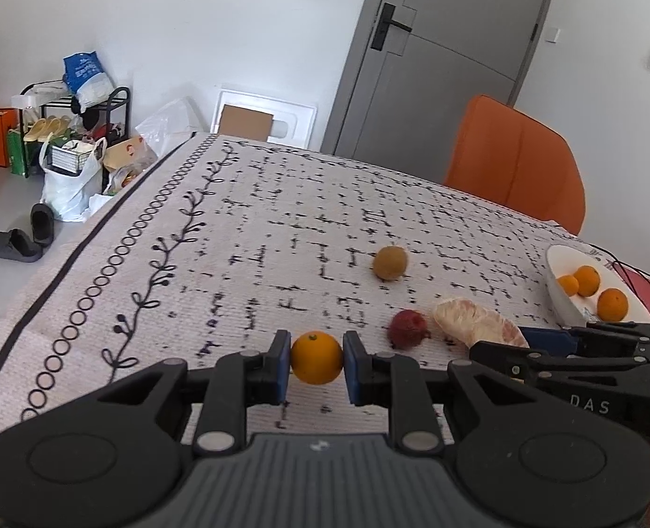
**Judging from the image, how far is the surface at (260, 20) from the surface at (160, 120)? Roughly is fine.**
0.6 m.

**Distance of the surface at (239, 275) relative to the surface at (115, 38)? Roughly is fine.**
1.8 m.

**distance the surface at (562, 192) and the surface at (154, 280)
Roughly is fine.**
0.9 m.

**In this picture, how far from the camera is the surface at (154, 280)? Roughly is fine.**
0.2 m.

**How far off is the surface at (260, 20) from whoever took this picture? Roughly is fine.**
1.3 m.

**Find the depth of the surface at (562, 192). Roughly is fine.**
0.8 m.

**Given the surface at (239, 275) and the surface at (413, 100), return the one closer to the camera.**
The surface at (239, 275).

